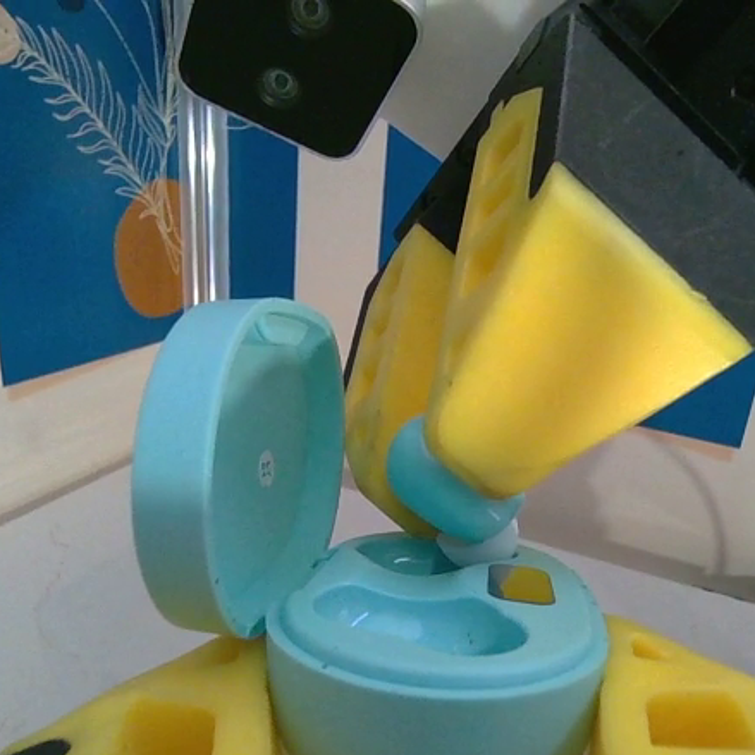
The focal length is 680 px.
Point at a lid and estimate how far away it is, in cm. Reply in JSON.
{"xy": [239, 442], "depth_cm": 8.0}
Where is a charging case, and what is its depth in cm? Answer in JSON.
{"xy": [434, 687], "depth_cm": 6.1}
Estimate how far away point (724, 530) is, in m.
0.706
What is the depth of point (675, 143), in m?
0.097
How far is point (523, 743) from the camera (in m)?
0.063
